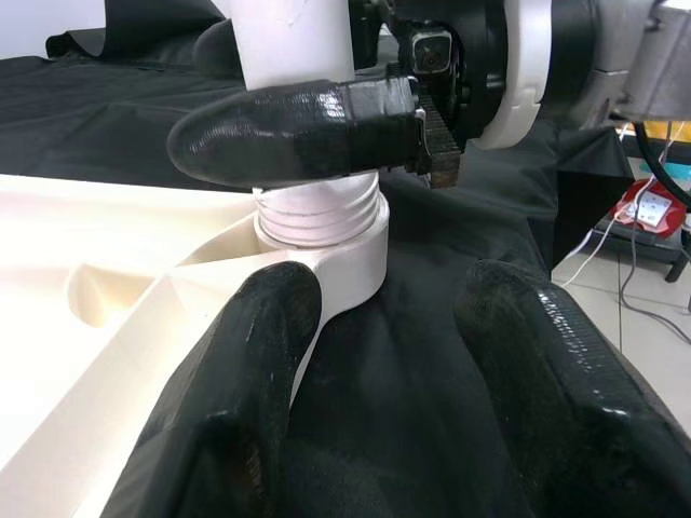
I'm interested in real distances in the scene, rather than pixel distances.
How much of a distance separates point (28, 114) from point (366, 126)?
34.4cm

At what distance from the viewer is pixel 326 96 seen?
0.11 metres

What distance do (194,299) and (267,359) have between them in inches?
3.57

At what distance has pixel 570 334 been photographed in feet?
0.21

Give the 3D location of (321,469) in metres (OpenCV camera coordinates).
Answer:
(-0.007, 0.057, 0.119)

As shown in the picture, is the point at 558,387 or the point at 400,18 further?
the point at 400,18

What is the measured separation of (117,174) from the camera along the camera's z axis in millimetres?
253

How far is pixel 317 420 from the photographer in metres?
0.13

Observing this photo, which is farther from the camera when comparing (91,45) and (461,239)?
(91,45)

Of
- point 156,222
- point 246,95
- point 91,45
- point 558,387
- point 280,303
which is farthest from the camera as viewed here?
point 91,45

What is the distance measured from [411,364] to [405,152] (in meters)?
0.07

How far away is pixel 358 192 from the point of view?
0.470 ft

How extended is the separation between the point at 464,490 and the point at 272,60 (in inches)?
4.97

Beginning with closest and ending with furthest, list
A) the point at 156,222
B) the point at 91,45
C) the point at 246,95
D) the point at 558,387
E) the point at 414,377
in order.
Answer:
1. the point at 558,387
2. the point at 246,95
3. the point at 414,377
4. the point at 156,222
5. the point at 91,45

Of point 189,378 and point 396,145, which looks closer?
point 189,378

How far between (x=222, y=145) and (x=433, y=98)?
6.9 centimetres

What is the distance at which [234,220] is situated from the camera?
0.18 m

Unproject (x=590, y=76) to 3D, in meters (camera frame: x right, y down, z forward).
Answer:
(0.075, -0.058, 0.136)

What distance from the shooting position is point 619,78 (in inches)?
5.30

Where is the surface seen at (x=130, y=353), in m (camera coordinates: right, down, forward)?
(-0.059, 0.025, 0.118)

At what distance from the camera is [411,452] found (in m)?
0.12

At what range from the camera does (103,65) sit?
0.44 meters

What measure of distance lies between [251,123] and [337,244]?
0.182ft
